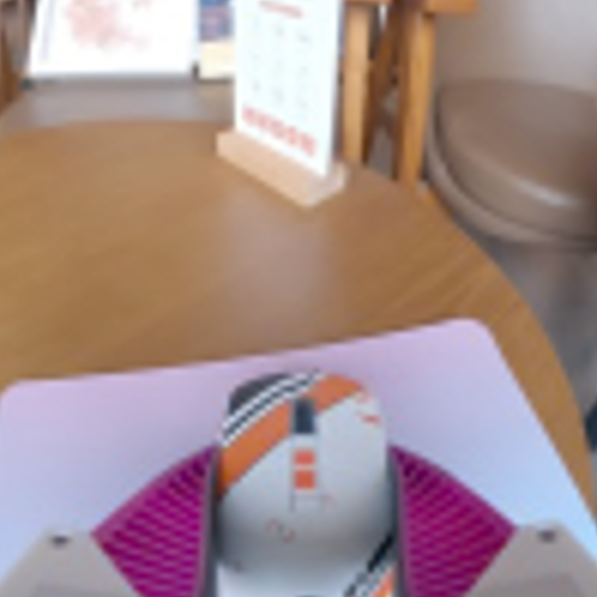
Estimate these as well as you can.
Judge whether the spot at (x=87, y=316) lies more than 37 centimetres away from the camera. No.
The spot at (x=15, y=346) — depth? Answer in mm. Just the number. 264
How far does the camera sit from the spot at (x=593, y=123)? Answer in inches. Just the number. 29.6
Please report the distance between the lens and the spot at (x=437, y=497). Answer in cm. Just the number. 12.4
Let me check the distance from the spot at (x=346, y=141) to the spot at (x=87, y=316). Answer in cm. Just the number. 52.9
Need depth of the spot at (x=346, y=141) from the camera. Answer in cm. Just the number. 72.1
